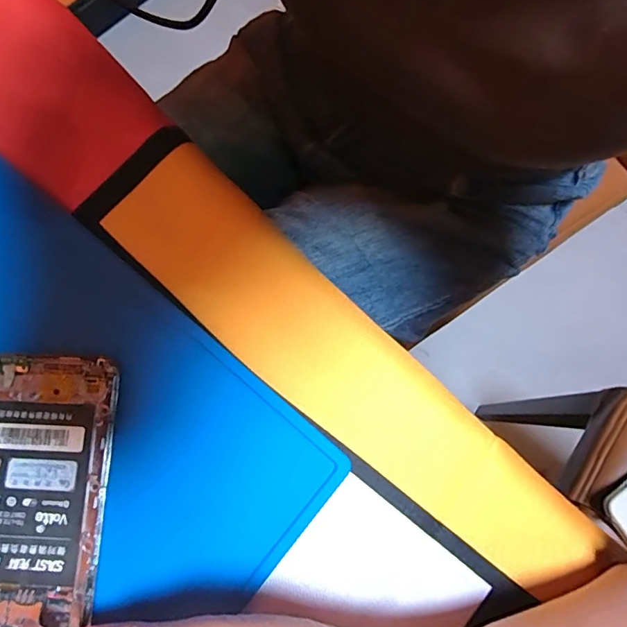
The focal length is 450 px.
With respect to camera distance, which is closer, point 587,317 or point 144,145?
point 144,145

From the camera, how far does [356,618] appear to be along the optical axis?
0.190 meters

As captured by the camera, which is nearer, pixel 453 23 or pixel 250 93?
pixel 453 23

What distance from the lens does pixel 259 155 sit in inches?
16.76

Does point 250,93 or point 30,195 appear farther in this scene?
point 250,93

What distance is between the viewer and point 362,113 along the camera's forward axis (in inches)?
13.49

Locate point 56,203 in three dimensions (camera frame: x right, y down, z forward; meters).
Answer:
(-0.131, -0.056, 0.214)

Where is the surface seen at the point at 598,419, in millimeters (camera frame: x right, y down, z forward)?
(342, 129, 594)

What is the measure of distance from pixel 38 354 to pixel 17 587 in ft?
0.315

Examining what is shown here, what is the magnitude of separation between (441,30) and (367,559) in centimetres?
23.4

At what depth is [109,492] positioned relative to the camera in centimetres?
18.6

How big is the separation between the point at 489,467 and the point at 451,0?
198 millimetres

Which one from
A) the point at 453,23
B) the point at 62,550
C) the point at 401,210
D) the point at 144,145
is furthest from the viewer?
the point at 401,210

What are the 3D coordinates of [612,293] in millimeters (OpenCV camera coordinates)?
(693, -49, 1148)

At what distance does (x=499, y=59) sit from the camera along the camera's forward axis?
0.664 feet

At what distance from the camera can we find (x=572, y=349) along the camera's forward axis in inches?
43.14

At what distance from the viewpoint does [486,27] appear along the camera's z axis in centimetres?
19.2

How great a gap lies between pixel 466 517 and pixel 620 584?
0.178 ft

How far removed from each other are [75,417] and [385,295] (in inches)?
11.00

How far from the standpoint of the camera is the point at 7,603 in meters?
0.165

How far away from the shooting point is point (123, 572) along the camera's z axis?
181 mm

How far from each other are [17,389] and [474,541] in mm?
211

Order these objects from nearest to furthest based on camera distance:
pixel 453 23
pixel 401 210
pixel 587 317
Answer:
pixel 453 23 → pixel 401 210 → pixel 587 317
